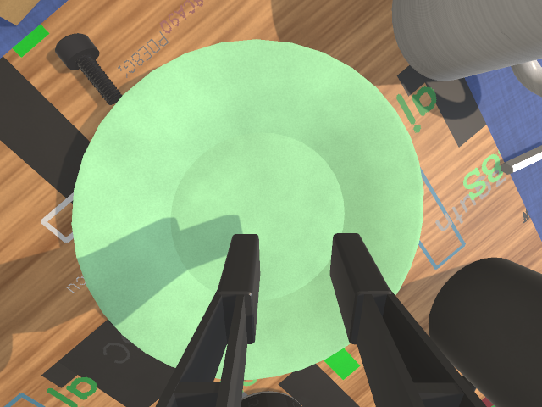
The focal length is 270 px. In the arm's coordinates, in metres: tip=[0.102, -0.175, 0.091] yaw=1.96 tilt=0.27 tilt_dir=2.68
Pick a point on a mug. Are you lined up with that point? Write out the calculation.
Mug: at (493, 330)
Spot straight below the gripper: (272, 219)
Gap right in the picture ≈ 0.124 m
Gap up in the picture ≈ -0.065 m
Picture right, in the arm's axes = (cos(yaw), sin(yaw)) = (cos(1.96), sin(1.96)) = (-0.379, 0.925)
Picture up, in the arm's axes = (-sin(yaw), cos(yaw)) = (-0.925, -0.379)
Move = gap right × picture right + gap up × picture up = 0.124 × (-0.379, 0.925) + (-0.065) × (-0.925, -0.379) = (0.013, 0.139) m
New position = tip + move = (0.102, -0.175) + (0.013, 0.139) = (0.115, -0.036) m
Length of the move = √(0.013² + 0.139²) = 0.140 m
Lined up (within 0.02 m)? 0.140 ≥ 0.02, so no
